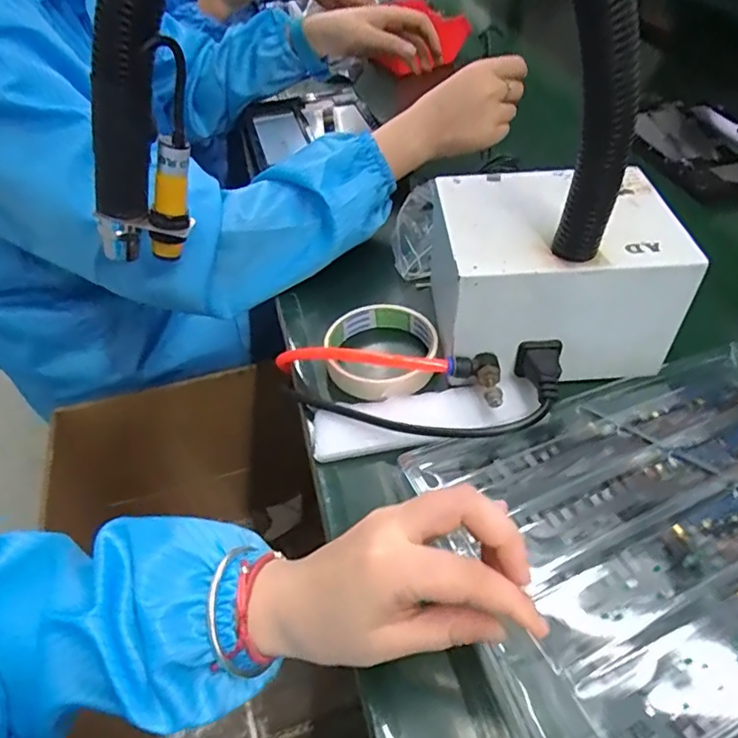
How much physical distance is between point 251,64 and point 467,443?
0.606 meters

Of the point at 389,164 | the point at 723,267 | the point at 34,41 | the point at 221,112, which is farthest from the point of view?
the point at 221,112

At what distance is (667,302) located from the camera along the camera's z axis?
36.5cm

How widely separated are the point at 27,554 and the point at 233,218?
302mm

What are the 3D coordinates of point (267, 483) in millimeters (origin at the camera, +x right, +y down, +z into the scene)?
(-144, 163, 802)

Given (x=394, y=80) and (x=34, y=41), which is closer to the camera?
(x=34, y=41)

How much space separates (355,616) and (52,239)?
0.429m

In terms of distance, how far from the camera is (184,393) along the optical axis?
67.8 cm

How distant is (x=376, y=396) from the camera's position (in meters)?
0.407

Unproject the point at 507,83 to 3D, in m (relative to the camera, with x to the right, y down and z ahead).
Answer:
(0.127, -0.260, 0.516)

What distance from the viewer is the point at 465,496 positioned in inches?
9.34

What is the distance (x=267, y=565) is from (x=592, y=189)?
0.270 m

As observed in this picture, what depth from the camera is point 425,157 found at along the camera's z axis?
538 millimetres

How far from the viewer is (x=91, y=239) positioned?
0.459m

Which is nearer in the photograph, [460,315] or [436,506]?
[436,506]

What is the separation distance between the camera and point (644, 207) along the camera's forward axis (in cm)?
39.3

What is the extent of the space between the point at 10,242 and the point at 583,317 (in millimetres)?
501

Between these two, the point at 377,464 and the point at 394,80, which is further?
the point at 394,80

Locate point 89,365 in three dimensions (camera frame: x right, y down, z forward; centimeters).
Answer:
(-31.2, -0.4, 63.4)

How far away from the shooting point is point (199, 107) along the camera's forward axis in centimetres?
77.9

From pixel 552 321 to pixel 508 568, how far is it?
19.6 cm

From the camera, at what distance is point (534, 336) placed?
385mm

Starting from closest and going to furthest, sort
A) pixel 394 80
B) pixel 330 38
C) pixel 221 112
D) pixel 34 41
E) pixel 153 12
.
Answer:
pixel 153 12 → pixel 34 41 → pixel 330 38 → pixel 221 112 → pixel 394 80
